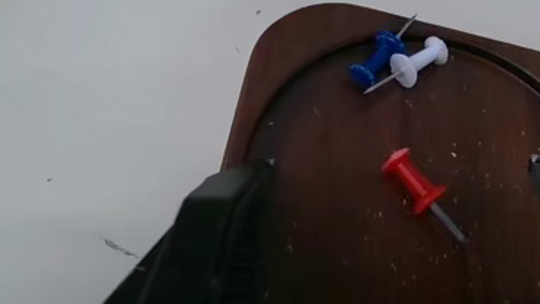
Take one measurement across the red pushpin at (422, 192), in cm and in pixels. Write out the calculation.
Real size ≈ 2.3 cm
Edge pixels: (389, 158), (462, 232)
Size in pixels = √((462 − 389)² + (232 − 158)²) = 104 px
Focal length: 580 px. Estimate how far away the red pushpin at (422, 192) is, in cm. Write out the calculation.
Depth = focal length × real size ÷ size in pixels = 580 × 2.3 ÷ 104 = 12.8 cm
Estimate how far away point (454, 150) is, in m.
0.14
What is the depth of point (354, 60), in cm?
14.2
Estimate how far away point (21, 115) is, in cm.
12.2
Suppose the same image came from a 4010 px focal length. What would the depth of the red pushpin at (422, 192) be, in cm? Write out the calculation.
Depth = focal length × real size ÷ size in pixels = 4010 × 2.3 ÷ 104 = 88.7 cm
